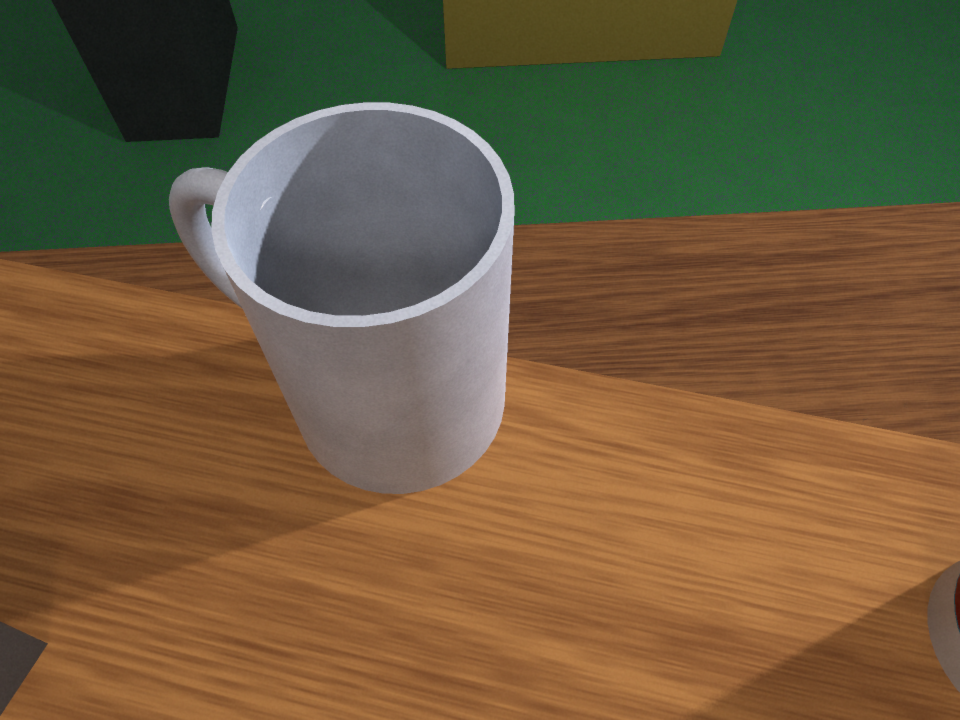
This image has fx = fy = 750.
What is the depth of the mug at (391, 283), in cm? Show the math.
Physical span ≈ 11.5 cm
Opposite edges: (292, 120), (490, 443)
Span in pixels = √((490 - 292)² + (443 - 120)²) = 379 px
Depth = focal length × physical span / span in pixels = 750 × 11.5 / 379 = 22.8 cm
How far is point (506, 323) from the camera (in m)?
0.21
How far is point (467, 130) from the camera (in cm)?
19.3
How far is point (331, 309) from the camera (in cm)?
25.7
